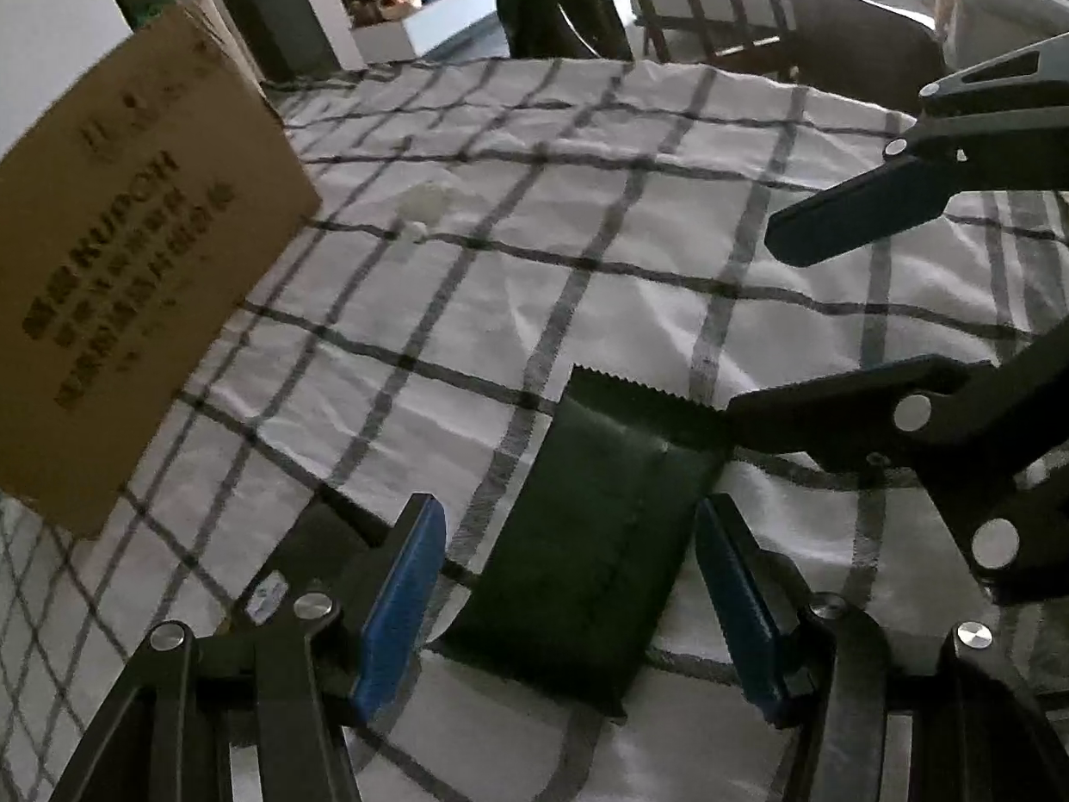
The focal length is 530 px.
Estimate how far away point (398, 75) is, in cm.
36.4
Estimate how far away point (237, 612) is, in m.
0.134
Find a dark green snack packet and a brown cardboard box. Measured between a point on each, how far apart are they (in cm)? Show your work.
Dark green snack packet: pixel (568, 598), depth ≈ 12.2 cm
Brown cardboard box: pixel (138, 189), depth ≈ 16.5 cm
Offset across the image ≈ 23.2 cm
Depth offset = 16.5 - 12.2 = 4.3 cm
Total distance = √(offset across the image² + depth offset²) = √(23.2² + 4.3²) = 23.6 cm
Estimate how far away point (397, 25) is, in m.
1.772
